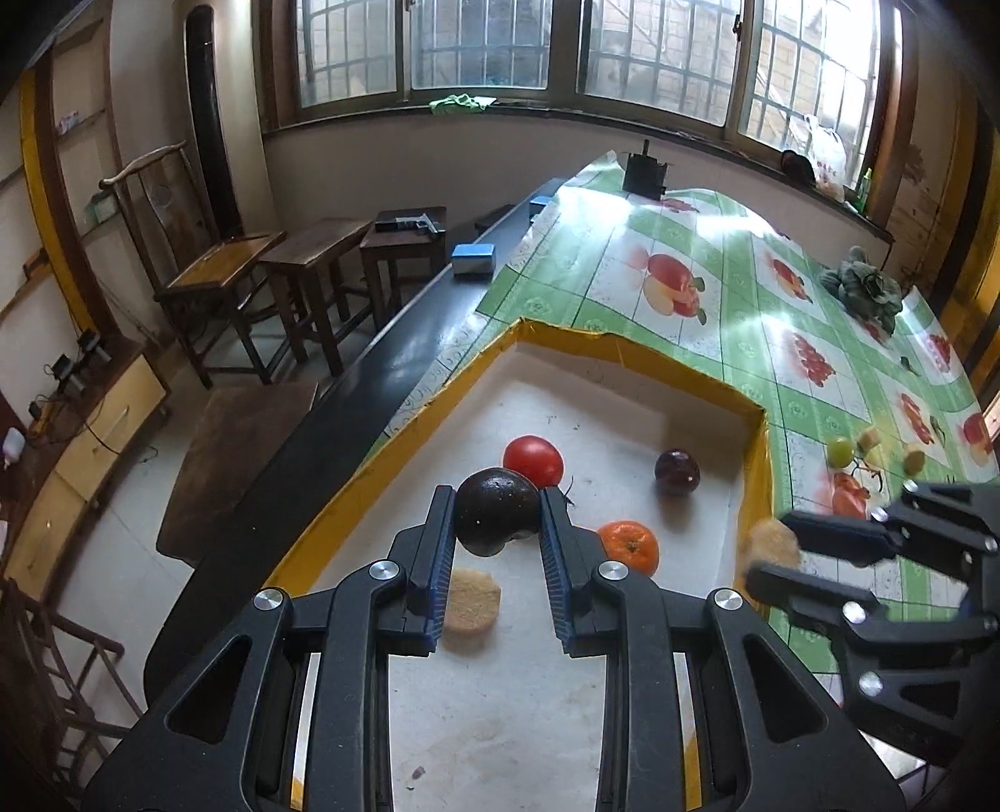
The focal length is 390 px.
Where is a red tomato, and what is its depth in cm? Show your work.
Location: (532, 460)
Edge pixels: (509, 443), (562, 476)
Size in pixels = √((562 − 509)² + (476 − 443)²) = 62 px
Actual size ≈ 3.3 cm
Distance = focal length × actual size / size in pixels = 390 × 3.3 / 62 = 20.8 cm
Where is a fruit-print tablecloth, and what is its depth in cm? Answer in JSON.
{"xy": [719, 301], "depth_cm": 35.5}
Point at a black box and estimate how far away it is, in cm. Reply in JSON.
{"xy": [645, 171], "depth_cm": 42.7}
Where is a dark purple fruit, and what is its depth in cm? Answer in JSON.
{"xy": [677, 472], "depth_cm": 19.9}
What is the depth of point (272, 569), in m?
0.17
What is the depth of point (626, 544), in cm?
16.0
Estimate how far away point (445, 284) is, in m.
0.35
